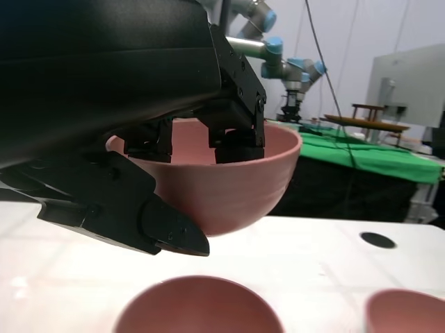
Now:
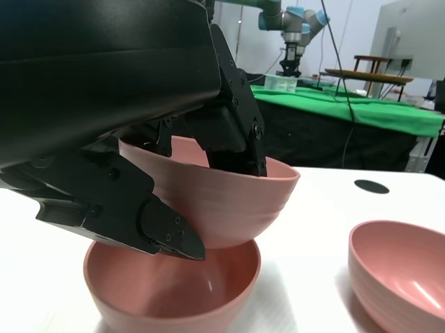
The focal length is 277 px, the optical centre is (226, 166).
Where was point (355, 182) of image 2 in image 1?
[360, 234]
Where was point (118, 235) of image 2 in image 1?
on the gripper
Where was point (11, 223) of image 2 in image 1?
[20, 283]
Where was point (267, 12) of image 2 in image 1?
[269, 63]
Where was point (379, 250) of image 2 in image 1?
[394, 320]
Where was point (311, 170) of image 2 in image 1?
[314, 220]
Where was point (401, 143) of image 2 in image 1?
[402, 190]
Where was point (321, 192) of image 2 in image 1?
[328, 246]
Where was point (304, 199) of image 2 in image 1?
[311, 254]
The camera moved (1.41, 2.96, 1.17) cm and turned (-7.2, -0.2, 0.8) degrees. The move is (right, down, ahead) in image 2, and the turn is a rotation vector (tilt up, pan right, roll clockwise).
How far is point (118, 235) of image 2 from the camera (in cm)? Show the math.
In image 1: it moves with the camera, so can't triangulate
Estimated depth ~ 9.3 cm
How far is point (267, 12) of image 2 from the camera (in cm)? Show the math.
In image 1: (269, 63)
Lens distortion: small
Without the rotation = (269, 63) rotated by (7.2, 0.2, -0.8) degrees = (271, 20)
Shift in y = 20 - 12 = 8 px, too small to triangulate
Estimated depth ~ 108.9 cm
